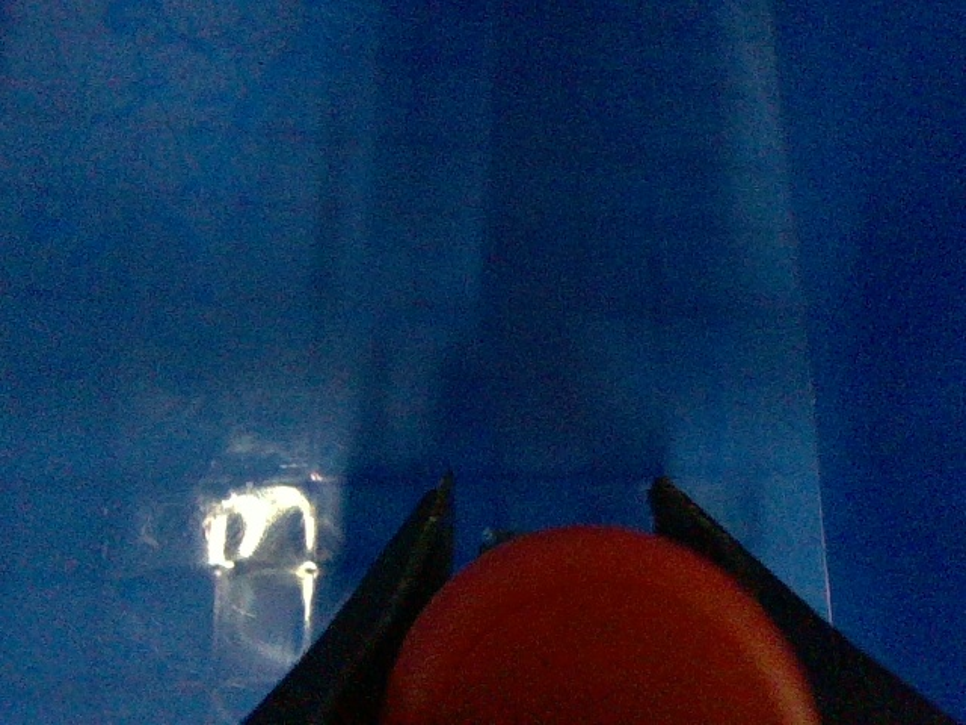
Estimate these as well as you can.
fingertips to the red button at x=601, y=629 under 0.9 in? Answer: No
